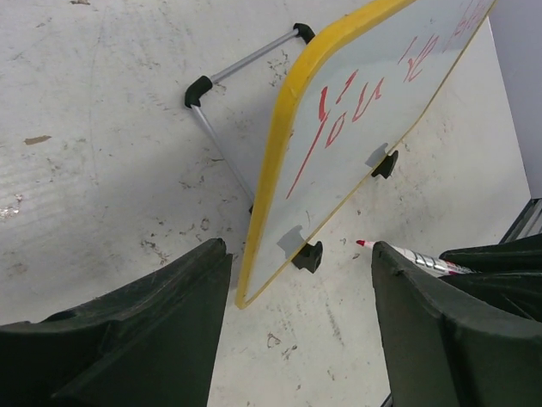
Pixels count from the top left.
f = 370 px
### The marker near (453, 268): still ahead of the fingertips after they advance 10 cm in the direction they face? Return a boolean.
false

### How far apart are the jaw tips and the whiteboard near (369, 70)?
7.5 cm

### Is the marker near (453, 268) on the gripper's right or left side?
right

